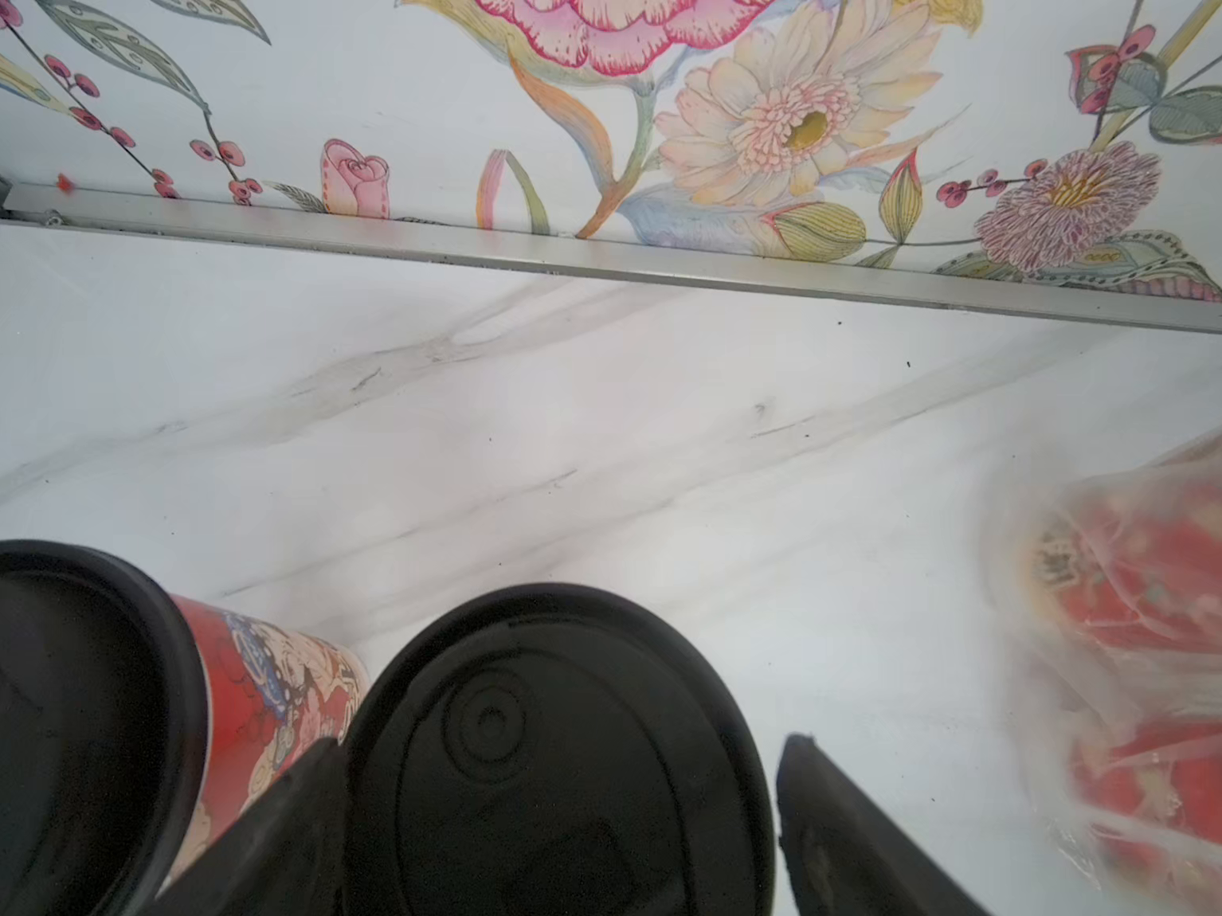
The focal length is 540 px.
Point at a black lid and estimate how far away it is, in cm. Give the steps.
Location: (505, 791)
Edge pixels: (350, 770), (761, 770)
Apparent span = 761 - 350 = 411 px
Real span ≈ 6.9 cm
Distance from the camera = focal length × real span / apparent span = 540 × 6.9 / 411 = 9.1 cm
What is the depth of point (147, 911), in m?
0.061
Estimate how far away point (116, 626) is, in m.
0.114
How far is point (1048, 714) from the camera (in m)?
0.269
